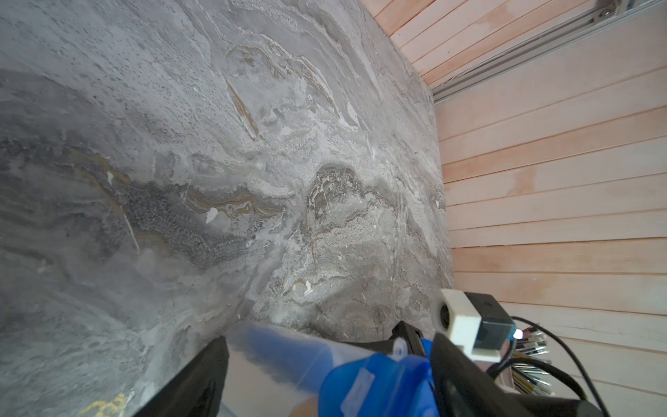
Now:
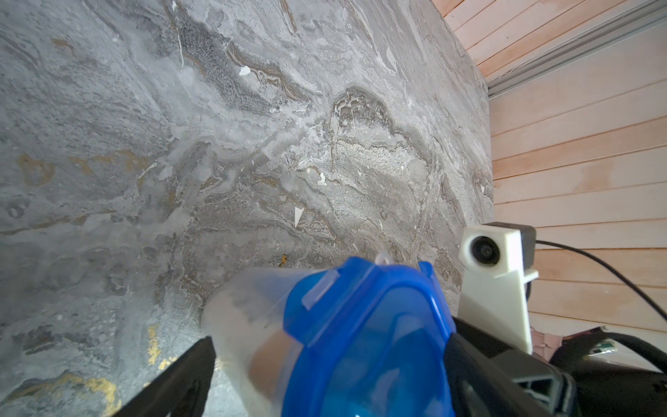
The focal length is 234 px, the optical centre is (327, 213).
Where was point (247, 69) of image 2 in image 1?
[214, 210]
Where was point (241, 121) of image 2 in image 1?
[218, 278]
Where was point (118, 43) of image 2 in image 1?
[48, 272]
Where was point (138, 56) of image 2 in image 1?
[79, 273]
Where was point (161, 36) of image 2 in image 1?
[103, 228]
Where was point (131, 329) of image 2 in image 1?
out of view
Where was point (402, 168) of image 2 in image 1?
[374, 227]
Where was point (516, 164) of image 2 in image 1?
[461, 169]
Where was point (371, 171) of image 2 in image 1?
[350, 248]
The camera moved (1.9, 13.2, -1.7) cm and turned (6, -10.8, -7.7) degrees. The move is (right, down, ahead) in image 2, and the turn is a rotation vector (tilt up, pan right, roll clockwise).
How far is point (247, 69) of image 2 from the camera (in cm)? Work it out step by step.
Match in image 1: (214, 210)
Lens distortion: small, but non-square pixels can throw off triangulation
Depth by eye ≈ 21.2 cm
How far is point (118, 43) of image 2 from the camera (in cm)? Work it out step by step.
Match in image 1: (48, 272)
Lens distortion: small, but non-square pixels can throw off triangulation
Depth by eye ≈ 15.8 cm
